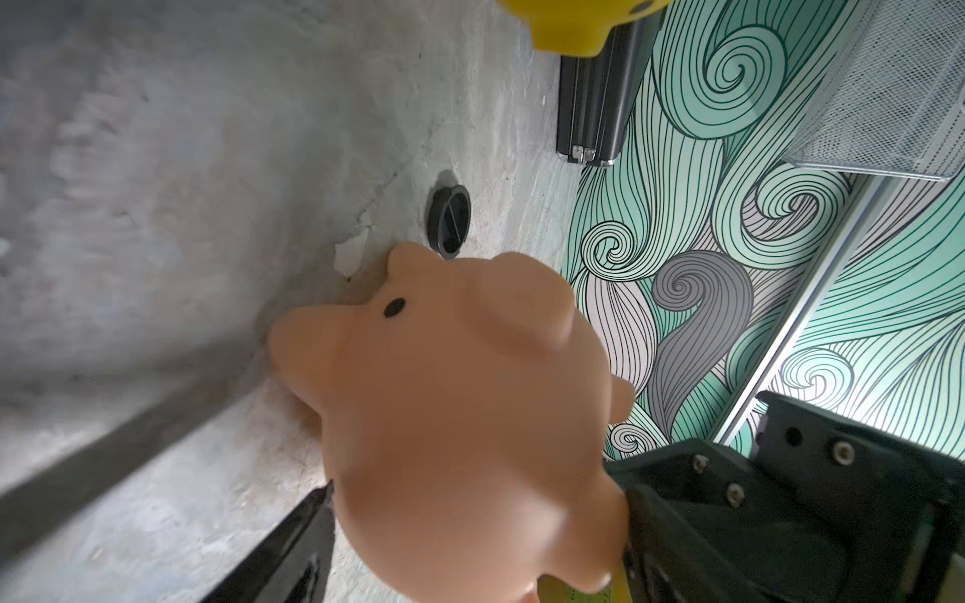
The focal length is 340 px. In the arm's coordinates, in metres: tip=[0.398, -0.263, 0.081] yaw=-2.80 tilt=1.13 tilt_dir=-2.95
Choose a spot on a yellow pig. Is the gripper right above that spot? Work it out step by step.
Yellow pig: at (574, 25)
Where the gripper would land: (294, 407)
Gap right in the picture: about 0.107 m
Gap up in the picture: about 0.105 m
Picture right, in the arm's axes = (cos(yaw), sin(yaw)) = (cos(-2.80), sin(-2.80)) = (-0.942, -0.335)
Picture up, in the arm's axes = (-sin(yaw), cos(yaw)) = (0.335, -0.942)
Move = gap right * picture right + gap up * picture up = 0.107 * (-0.942, -0.335) + 0.105 * (0.335, -0.942) = (-0.066, -0.135) m
New position = tip + move = (0.398, -0.263) + (-0.066, -0.135) = (0.332, -0.398) m
Distance to move = sqrt((-0.066)^2 + (-0.135)^2) = 0.150 m
Lined up (within 0.02 m)? 0.150 >= 0.02, so no
